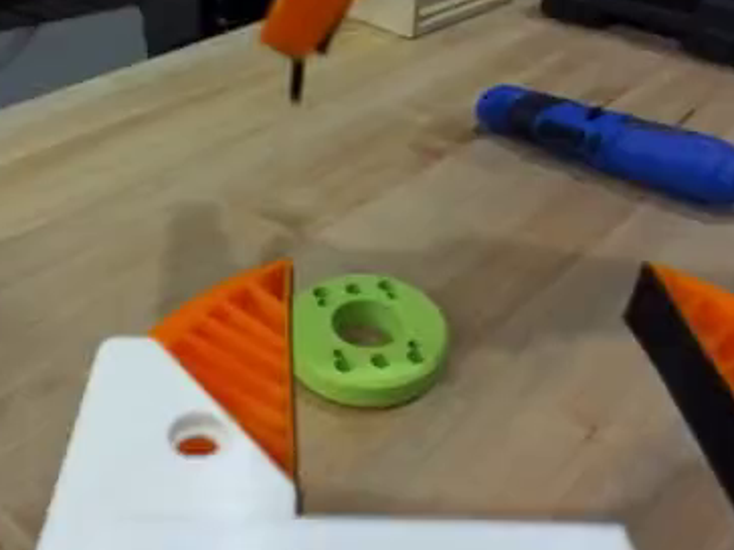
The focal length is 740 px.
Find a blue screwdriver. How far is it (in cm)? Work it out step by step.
Position in the image: (668, 158)
Opposite edges: (626, 178), (642, 120)
Span in the image = sqrt((642 - 626)**2 + (178 - 120)**2) = 60 px
True span ~ 4.3 cm
Depth = focal length * true span / span in the image = 740 * 4.3 / 60 = 53.0 cm
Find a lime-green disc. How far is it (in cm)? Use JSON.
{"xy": [367, 320], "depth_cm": 41.8}
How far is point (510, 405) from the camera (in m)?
0.379
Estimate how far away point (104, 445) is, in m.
0.113
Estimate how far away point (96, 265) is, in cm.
47.0
